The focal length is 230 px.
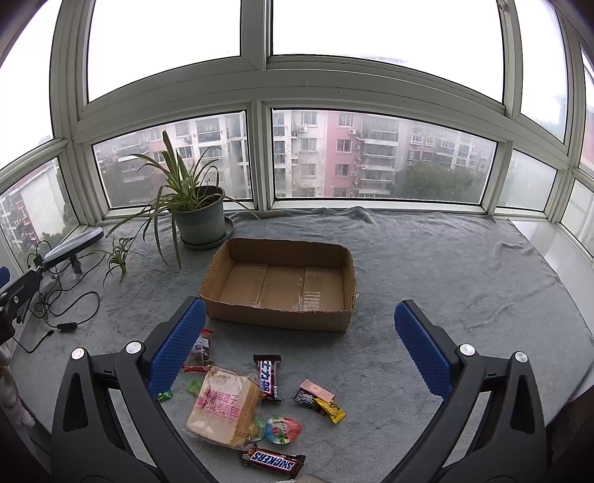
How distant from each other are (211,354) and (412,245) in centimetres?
53.5

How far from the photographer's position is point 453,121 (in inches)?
20.19

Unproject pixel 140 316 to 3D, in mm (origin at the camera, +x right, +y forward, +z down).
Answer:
(-320, 362, 165)

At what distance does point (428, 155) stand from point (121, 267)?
0.974m

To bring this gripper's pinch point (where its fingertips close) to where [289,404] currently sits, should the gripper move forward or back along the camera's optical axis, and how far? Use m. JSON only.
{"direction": "forward", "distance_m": 0.127}

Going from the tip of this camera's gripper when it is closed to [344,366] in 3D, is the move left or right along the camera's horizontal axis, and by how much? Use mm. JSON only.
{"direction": "right", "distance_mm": 71}

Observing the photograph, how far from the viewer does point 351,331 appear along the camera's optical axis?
1.178 feet

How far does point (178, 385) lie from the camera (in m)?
0.263

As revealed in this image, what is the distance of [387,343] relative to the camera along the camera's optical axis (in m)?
0.334

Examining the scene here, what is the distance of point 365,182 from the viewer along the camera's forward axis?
69.5cm

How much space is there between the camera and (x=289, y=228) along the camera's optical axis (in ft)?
2.043

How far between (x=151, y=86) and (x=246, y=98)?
295 millimetres

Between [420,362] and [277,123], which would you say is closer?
[420,362]

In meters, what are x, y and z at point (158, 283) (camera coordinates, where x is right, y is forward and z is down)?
(-0.315, 0.441, 0.109)

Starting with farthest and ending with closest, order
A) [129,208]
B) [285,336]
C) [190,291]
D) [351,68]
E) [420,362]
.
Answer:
[129,208]
[351,68]
[190,291]
[285,336]
[420,362]

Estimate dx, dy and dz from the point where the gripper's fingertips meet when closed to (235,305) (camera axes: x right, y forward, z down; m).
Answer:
(-0.098, 0.204, 0.073)

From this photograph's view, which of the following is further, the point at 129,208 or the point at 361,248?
the point at 129,208

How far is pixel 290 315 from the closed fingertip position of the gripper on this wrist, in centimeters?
21.8

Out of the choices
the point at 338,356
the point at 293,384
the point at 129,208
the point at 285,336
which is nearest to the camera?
the point at 293,384

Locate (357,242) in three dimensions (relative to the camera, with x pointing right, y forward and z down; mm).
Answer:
(152, 571, 19)

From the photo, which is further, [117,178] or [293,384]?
[117,178]

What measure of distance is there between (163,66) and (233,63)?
0.759 ft

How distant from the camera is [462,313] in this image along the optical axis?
36.1cm

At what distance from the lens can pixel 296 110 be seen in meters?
0.567

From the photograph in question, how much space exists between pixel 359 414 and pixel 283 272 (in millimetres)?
315

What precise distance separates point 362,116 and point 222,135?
410 millimetres

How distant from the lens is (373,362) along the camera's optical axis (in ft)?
1.007
